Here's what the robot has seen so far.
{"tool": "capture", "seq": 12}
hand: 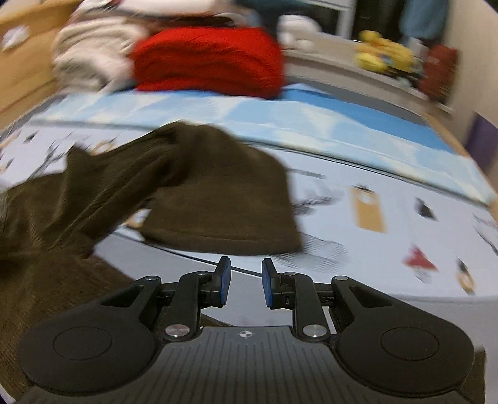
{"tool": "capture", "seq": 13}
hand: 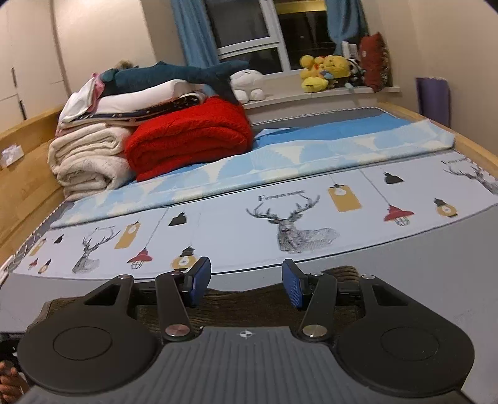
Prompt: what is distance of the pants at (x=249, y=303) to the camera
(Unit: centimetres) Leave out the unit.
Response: 35.3

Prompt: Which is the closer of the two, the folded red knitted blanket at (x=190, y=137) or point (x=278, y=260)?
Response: point (x=278, y=260)

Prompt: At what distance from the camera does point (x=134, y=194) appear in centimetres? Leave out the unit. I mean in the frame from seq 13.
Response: 92.0

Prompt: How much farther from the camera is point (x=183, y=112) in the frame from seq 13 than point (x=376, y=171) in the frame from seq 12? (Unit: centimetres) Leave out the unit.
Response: 41.3

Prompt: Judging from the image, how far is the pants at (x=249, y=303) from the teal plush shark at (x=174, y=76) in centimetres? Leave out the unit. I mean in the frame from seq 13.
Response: 106.7

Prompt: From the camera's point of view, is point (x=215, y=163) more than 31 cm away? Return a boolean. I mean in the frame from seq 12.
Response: True

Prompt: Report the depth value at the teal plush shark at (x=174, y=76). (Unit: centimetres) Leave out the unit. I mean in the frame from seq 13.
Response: 96.9

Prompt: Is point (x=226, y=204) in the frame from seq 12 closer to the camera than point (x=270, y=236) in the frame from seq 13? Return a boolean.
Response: True

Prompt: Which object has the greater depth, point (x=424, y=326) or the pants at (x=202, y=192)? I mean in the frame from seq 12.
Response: pants at (x=202, y=192)

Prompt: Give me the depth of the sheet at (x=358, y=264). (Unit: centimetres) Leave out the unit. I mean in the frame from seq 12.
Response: 31.7

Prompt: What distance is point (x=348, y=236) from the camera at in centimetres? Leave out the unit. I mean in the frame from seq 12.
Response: 35.5

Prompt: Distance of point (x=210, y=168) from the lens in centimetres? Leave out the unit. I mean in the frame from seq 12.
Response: 43.0

